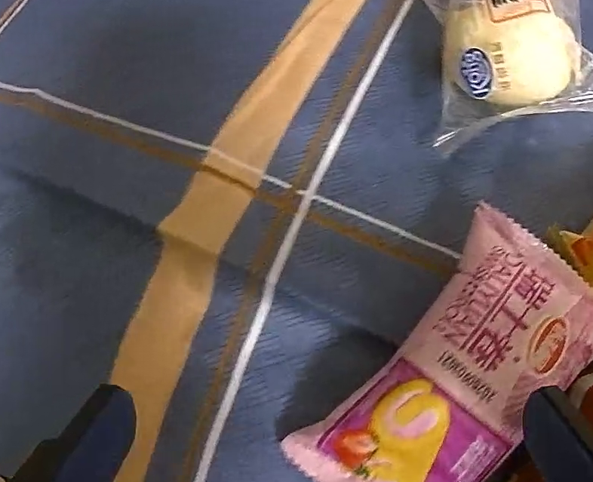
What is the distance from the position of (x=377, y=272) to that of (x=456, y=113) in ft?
0.225

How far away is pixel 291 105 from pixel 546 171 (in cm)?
11.0

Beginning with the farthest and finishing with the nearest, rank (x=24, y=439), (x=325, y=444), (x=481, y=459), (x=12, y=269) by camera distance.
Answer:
1. (x=12, y=269)
2. (x=24, y=439)
3. (x=325, y=444)
4. (x=481, y=459)

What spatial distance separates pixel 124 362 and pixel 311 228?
0.279 feet

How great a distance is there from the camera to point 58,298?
16.9 cm

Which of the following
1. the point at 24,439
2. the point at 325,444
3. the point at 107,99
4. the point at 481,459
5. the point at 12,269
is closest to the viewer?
the point at 481,459

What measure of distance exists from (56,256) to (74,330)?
3.3cm

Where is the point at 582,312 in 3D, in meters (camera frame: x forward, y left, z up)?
(0.117, -0.084, -0.021)

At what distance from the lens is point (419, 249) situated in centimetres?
16.4

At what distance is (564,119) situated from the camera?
177 millimetres

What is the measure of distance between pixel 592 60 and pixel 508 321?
0.113m

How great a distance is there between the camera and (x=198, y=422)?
0.150 m

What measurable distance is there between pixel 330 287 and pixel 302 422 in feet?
0.158

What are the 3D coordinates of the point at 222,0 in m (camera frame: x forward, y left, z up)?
(0.214, 0.040, 0.124)

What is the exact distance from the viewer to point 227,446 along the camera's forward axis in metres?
0.147

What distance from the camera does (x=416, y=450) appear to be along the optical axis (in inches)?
4.43

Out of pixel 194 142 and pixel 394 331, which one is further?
pixel 194 142

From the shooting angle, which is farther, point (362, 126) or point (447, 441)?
point (362, 126)

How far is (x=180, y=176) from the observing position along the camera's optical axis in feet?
0.592

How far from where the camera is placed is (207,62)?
19.9 centimetres

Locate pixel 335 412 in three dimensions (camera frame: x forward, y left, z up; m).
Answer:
(0.133, -0.011, -0.052)

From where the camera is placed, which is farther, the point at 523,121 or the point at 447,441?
the point at 523,121

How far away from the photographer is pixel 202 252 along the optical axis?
0.170 metres
